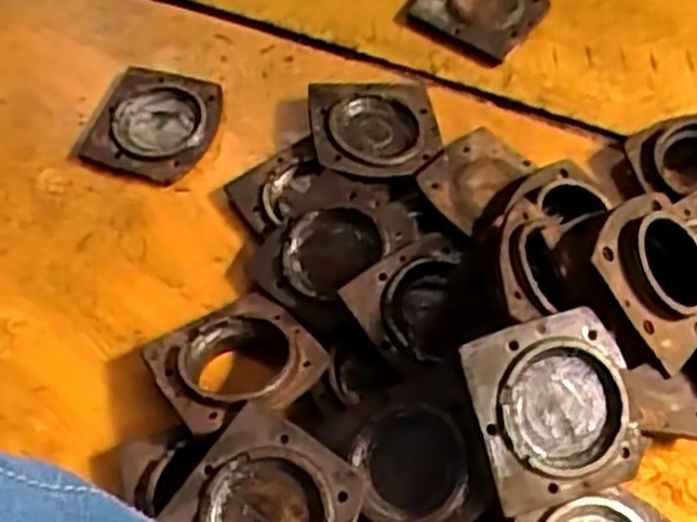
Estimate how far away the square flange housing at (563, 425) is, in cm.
78.2
